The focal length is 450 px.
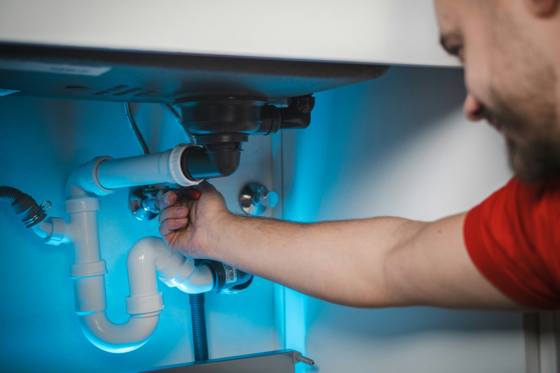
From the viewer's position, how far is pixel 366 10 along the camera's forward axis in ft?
1.64

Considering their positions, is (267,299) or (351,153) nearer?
(351,153)

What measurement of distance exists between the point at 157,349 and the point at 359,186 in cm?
60

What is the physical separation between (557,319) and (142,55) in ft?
1.96

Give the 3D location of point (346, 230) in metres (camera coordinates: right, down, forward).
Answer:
(0.10, 0.07, 0.67)

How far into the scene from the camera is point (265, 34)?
444 millimetres

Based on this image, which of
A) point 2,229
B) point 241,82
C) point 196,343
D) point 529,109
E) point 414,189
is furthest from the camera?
point 196,343

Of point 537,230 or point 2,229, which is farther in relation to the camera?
point 2,229

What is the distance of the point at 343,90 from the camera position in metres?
0.91

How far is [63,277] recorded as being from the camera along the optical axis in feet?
3.01

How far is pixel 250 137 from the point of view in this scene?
1.12 meters

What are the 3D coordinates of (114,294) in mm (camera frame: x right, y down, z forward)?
(-358, 235, 966)

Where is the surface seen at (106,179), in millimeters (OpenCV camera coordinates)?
(-312, -13, 804)

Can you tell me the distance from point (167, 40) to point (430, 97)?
450 millimetres

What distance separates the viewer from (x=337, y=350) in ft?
3.02

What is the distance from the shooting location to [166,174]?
27.7 inches

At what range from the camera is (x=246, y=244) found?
0.72 metres

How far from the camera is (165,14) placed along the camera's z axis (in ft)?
1.31

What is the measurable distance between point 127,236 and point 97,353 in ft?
0.84

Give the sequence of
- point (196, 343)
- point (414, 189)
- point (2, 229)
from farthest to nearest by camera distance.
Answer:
1. point (196, 343)
2. point (2, 229)
3. point (414, 189)

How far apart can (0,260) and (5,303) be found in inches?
3.4

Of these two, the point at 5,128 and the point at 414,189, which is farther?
the point at 5,128

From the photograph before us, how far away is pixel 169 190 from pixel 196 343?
1.37ft
